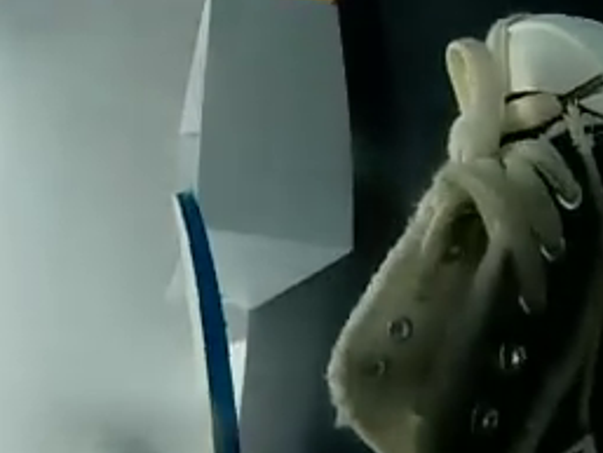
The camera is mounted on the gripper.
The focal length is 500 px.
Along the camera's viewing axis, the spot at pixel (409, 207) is 13.8 inches out.
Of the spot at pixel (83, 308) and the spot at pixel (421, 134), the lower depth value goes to the spot at pixel (421, 134).
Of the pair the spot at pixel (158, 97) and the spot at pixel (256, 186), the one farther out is the spot at pixel (158, 97).
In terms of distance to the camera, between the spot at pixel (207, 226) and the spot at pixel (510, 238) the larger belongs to the spot at pixel (207, 226).
